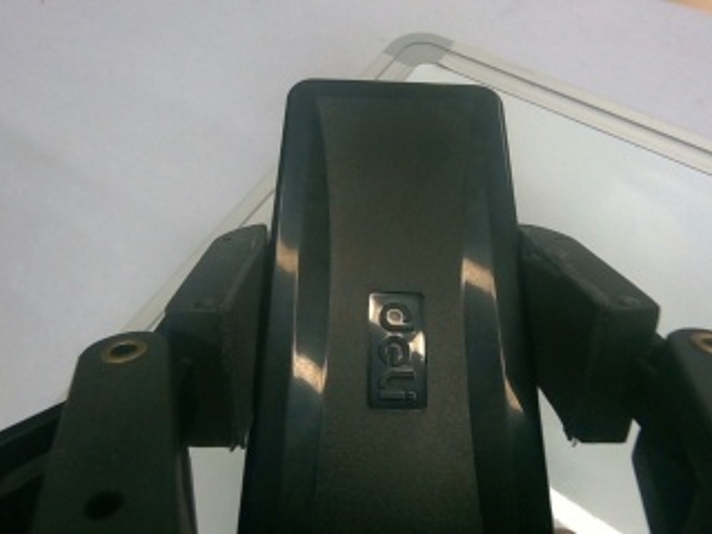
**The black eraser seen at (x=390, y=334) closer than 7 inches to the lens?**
yes

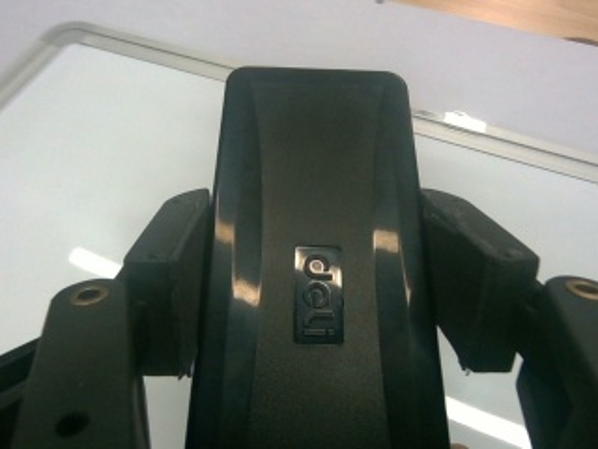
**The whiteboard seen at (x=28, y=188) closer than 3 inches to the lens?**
no

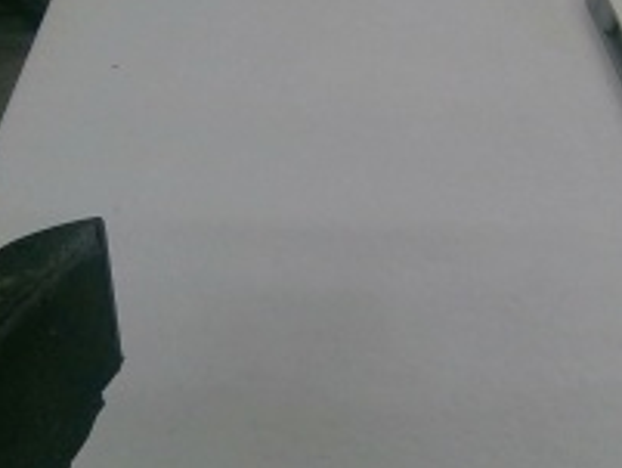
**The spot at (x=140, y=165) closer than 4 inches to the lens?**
no

